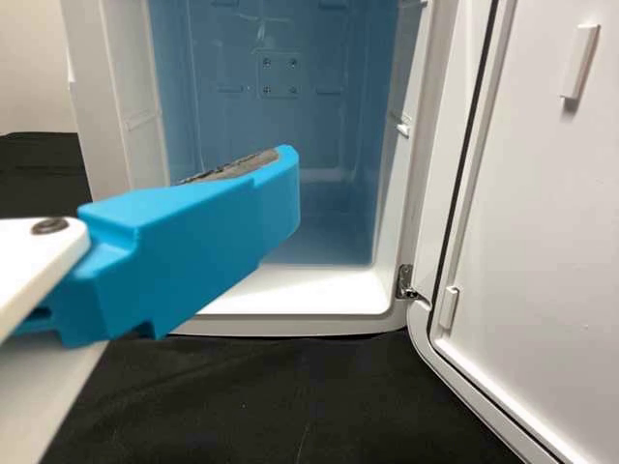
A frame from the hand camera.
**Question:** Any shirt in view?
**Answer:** Nope

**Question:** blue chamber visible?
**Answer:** Yep

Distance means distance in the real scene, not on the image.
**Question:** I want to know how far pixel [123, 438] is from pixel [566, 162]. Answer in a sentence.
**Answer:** The segment joining pixel [123, 438] and pixel [566, 162] has a length of 32.6 centimeters.

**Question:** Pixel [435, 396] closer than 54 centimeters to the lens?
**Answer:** Yep

